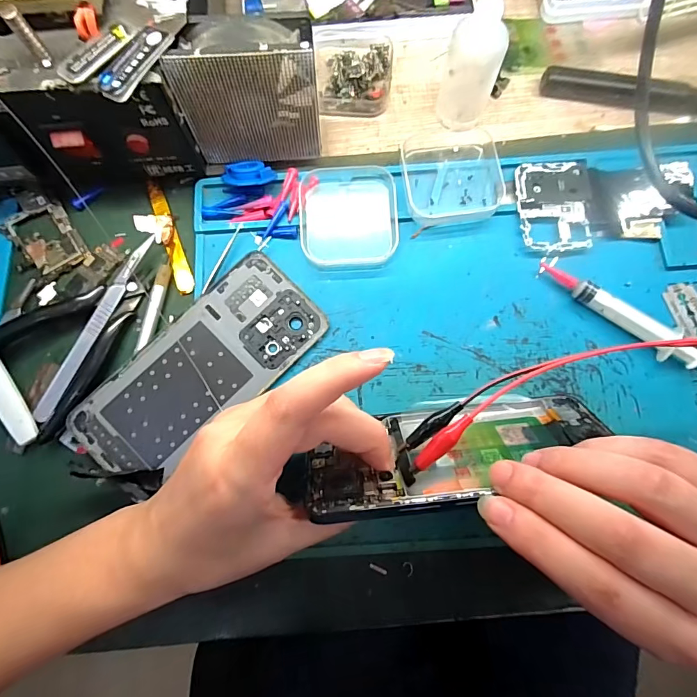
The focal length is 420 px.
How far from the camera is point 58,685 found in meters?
0.893

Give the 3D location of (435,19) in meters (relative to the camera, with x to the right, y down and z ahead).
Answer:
(0.067, -0.253, 0.323)

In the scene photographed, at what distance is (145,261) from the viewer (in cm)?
28.1

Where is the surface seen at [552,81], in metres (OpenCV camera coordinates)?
(0.146, -0.191, 0.300)

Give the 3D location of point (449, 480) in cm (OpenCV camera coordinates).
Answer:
(4.9, 6.4, 20.4)

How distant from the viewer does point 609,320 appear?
26.4cm

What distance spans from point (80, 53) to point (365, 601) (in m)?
0.329

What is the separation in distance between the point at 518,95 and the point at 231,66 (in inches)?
8.38

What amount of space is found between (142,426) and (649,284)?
0.331 metres

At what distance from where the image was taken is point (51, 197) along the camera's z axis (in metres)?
0.292

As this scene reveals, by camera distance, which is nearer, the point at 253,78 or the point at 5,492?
the point at 253,78

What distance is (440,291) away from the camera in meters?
0.275

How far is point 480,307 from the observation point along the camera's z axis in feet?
0.894

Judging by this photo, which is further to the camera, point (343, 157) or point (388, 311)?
point (343, 157)

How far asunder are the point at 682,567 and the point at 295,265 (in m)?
0.240

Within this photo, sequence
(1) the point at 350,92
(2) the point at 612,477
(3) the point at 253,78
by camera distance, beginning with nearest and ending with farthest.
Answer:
(2) the point at 612,477 → (3) the point at 253,78 → (1) the point at 350,92

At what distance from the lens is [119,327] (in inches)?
10.72

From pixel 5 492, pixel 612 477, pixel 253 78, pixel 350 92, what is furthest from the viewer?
pixel 350 92

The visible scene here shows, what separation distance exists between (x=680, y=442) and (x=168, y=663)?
1.191 metres

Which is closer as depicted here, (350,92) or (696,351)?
(696,351)

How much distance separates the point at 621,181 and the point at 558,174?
0.133ft

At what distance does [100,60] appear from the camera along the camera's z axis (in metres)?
0.213

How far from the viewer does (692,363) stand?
0.823ft
